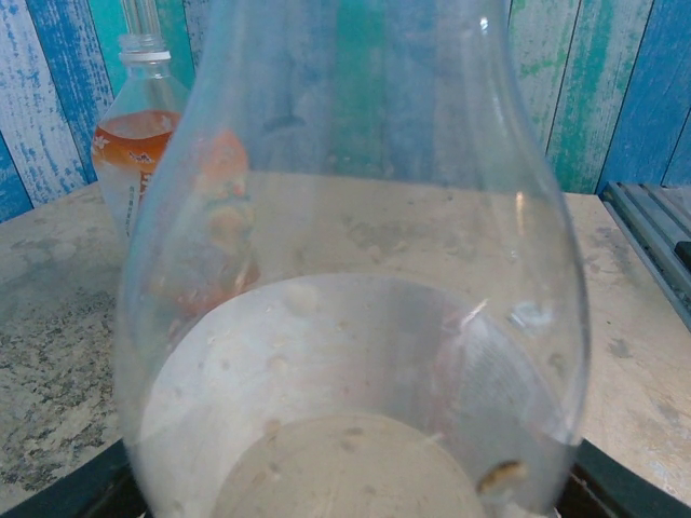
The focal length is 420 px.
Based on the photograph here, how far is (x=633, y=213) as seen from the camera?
0.52 m

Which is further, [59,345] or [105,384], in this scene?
[59,345]

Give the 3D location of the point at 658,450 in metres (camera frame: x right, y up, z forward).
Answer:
(0.175, -0.107, 0.234)

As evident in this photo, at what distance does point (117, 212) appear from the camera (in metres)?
0.32

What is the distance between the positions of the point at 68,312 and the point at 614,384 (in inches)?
16.34

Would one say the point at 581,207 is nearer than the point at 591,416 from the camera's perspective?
No

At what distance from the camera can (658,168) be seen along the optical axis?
0.59 metres

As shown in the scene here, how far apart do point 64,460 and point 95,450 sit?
0.01m

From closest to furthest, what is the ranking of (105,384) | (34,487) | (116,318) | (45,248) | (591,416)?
1. (34,487)
2. (591,416)
3. (105,384)
4. (116,318)
5. (45,248)

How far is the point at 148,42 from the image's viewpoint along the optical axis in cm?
26.3

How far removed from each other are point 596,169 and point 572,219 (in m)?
0.17

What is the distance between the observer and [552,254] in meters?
0.41

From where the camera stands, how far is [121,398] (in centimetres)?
26.0

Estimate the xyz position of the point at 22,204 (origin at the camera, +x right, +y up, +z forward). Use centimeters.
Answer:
(-41.7, 7.1, 53.4)

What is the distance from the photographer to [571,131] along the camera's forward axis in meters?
0.59

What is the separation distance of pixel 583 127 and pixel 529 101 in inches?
3.33

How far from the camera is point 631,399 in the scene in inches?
10.43

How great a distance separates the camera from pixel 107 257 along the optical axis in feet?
1.39

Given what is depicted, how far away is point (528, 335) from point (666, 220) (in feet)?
1.07

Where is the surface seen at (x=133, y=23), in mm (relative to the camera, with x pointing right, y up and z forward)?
(-339, 375, 661)

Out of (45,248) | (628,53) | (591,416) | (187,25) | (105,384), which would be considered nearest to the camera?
(591,416)

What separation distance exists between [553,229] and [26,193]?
64.9 centimetres

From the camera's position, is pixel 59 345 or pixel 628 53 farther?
pixel 628 53
